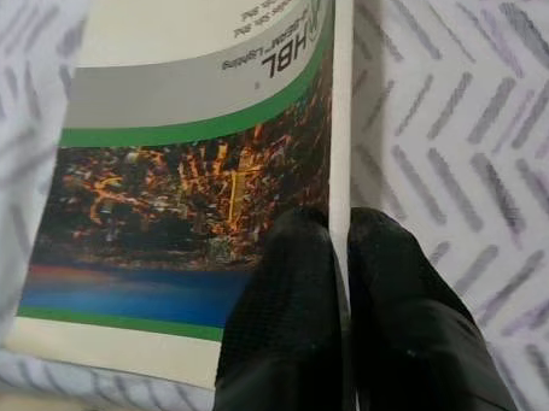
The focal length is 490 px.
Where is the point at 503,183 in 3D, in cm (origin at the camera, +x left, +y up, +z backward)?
(-9.3, 0.9, -19.1)

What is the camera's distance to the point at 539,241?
18.5 centimetres

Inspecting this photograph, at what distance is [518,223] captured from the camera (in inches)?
7.37

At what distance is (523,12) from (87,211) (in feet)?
0.696

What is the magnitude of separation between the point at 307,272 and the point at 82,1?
24.5cm

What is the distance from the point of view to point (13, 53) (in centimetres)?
26.0

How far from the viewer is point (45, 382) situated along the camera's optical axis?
23.1 centimetres

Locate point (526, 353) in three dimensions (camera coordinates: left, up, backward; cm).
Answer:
(-9.5, -5.6, -17.9)

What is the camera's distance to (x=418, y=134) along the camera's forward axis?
0.663 feet

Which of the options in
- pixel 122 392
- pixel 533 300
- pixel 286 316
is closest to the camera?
pixel 286 316

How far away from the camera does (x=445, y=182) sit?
0.641ft

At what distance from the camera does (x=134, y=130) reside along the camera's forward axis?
0.219 meters

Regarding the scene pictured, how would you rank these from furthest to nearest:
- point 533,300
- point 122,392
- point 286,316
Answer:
point 122,392, point 533,300, point 286,316

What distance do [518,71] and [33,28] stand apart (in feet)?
0.793

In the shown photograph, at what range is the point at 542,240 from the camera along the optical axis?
0.606ft

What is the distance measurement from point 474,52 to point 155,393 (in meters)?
0.202

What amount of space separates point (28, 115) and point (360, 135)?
164mm

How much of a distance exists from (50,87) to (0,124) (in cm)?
3.1

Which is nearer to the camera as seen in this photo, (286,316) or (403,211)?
(286,316)

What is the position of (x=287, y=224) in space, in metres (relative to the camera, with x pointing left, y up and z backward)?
(-0.003, -0.003, -0.088)

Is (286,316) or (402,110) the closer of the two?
(286,316)

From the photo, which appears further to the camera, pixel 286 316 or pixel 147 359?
pixel 147 359

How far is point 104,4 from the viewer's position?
247 mm
